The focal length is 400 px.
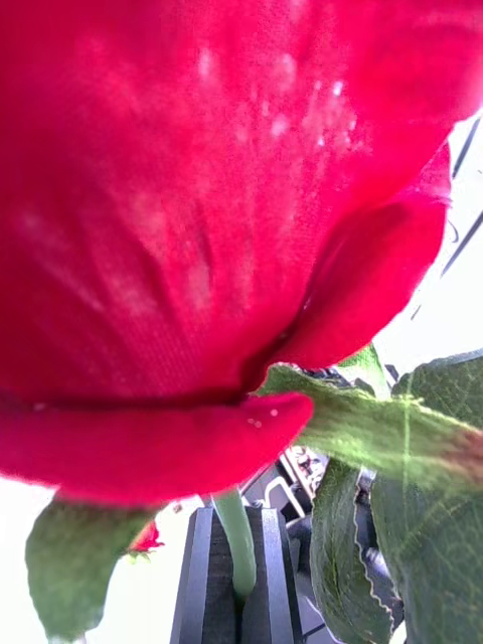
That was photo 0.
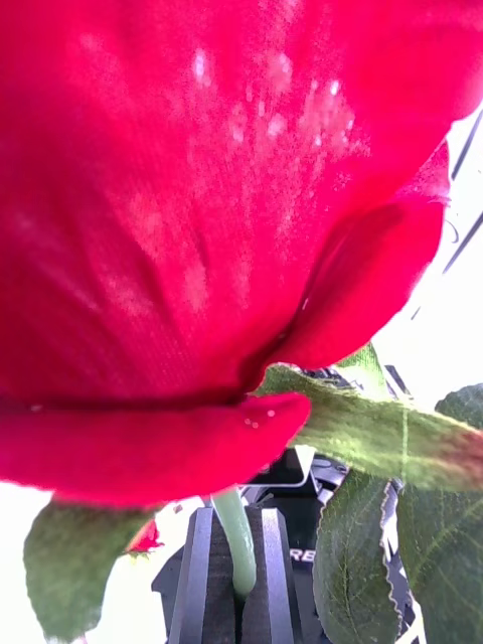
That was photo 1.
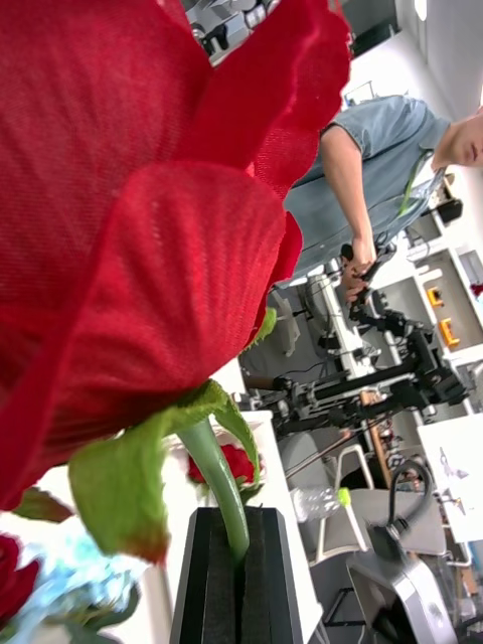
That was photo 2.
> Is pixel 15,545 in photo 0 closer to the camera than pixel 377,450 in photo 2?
Yes.
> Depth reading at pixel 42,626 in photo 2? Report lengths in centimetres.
34.7
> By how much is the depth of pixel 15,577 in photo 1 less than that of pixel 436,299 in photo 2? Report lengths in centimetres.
442.2
